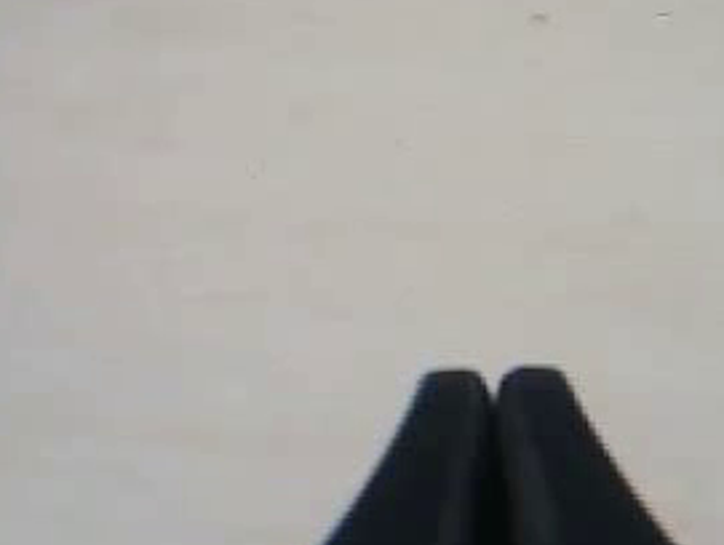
Is pixel [458, 447] out past 200 millimetres from the camera? (yes/no) No.
closest to cam between pixel [711, 28] and pixel [145, 524]? Tell me briefly. Pixel [145, 524], it seems.
Along the viewing direction, how far away is pixel [629, 359] (mm)? Answer in a sentence. It's about 356 millimetres away.
Distance of pixel [129, 36] from the lens (mm)? Answer in a sentence. The camera is 491 millimetres from pixel [129, 36].
